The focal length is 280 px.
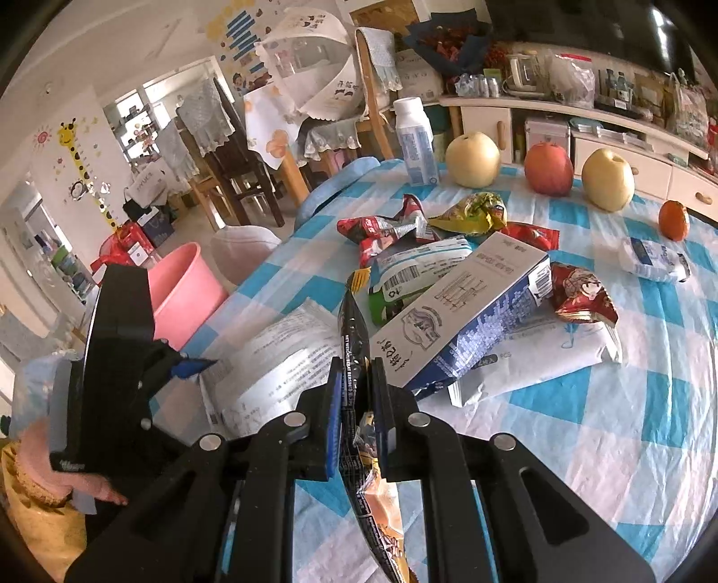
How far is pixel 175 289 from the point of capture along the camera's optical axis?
0.884 ft

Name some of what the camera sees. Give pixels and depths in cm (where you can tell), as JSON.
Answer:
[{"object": "orange", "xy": [673, 220]}, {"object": "small white bottle", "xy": [651, 260]}, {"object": "dark snack wrapper", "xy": [355, 341], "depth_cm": 12.3}, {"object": "pink bucket", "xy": [189, 287], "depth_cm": 29.0}, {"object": "apple", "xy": [548, 168], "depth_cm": 25.9}, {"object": "chair", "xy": [234, 162], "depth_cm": 127.1}]

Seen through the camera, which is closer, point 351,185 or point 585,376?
point 585,376

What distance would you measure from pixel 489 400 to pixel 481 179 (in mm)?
289

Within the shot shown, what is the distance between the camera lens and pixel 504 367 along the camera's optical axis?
151 millimetres

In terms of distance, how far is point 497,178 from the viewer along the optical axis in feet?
1.14

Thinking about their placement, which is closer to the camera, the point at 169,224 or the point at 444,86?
the point at 444,86

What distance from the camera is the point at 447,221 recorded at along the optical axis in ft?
0.88

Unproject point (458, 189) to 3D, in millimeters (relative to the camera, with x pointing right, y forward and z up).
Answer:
(137, 352, 152)

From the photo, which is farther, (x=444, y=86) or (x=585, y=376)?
(x=444, y=86)

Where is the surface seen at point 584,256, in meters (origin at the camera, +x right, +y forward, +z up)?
(0.220, 0.206, 0.040)

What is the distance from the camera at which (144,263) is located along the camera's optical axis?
2.17 m

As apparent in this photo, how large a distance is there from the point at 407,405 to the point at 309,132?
1.55 m

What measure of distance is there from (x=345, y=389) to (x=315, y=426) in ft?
0.11

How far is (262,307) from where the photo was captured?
0.29m

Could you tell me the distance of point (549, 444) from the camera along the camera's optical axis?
120mm

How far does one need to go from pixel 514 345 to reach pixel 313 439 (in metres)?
0.14

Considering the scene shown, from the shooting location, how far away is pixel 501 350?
0.16 metres
